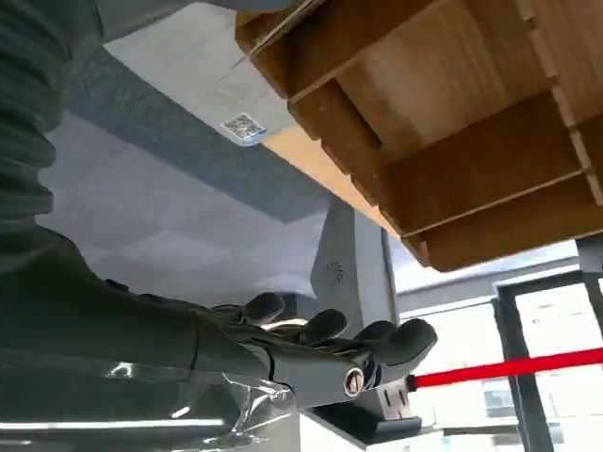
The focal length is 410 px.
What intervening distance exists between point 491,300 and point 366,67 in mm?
3589

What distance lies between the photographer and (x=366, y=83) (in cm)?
22.3

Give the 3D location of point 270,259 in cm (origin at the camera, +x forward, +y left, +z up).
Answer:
(274.4, 19.8, -22.4)

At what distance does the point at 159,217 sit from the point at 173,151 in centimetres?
61.8

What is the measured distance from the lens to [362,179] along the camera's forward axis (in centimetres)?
22.2

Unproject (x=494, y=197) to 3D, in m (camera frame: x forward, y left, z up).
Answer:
(0.203, -0.099, 0.015)

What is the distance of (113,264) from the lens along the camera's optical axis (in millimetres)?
2704

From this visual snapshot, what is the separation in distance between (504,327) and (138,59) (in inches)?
142.84

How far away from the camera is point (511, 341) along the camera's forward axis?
10.487ft

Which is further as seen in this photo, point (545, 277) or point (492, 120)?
point (545, 277)

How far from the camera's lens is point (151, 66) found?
0.769 ft

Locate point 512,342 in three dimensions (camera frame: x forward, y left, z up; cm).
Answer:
(319.0, -171.6, -94.9)

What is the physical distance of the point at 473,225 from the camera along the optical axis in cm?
23.4

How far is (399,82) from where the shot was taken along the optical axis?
217 millimetres

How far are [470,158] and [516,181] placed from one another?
0.100 feet

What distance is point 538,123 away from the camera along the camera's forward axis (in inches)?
7.81

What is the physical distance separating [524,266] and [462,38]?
3363 millimetres

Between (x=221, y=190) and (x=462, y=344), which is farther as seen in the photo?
(x=462, y=344)

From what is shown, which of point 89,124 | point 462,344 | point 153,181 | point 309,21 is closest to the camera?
point 309,21

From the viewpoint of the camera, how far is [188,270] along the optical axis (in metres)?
2.874

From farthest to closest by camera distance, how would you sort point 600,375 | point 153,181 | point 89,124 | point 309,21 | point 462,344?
point 462,344
point 600,375
point 153,181
point 89,124
point 309,21

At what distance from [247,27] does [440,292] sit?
3.642m

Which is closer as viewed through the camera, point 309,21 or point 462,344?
point 309,21
